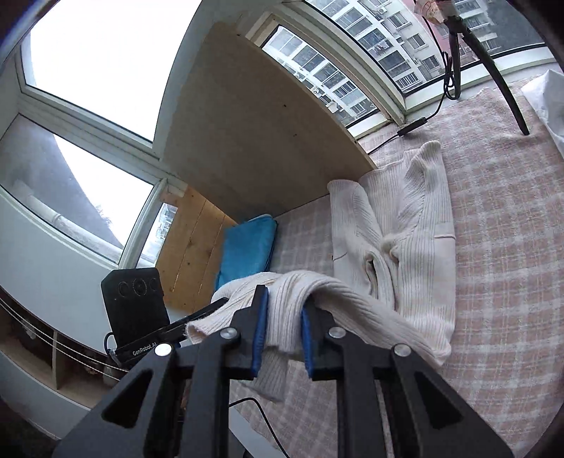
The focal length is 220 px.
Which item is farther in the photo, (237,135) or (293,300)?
(237,135)

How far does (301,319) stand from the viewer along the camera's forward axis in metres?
0.097

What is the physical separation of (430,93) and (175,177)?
0.839 meters

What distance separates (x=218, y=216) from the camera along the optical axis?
76.8 cm

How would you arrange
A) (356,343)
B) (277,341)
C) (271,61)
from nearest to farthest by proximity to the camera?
1. (356,343)
2. (277,341)
3. (271,61)

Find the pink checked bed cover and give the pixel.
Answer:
[501,226]

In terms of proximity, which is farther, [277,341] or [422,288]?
[422,288]

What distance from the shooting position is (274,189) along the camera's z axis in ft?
1.836

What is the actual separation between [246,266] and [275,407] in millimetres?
369

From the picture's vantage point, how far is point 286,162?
0.465 metres

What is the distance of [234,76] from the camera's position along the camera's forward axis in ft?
1.041

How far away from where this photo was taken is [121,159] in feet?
2.158

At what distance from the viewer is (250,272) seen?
0.551 meters

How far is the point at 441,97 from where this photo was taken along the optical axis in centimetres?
27.8

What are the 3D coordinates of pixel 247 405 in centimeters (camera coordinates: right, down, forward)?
(-8.4, 39.3, 38.7)

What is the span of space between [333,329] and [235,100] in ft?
1.413

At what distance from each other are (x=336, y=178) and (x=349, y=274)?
21.2 cm

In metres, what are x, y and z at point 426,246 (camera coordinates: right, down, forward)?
(0.184, 0.015, 0.237)
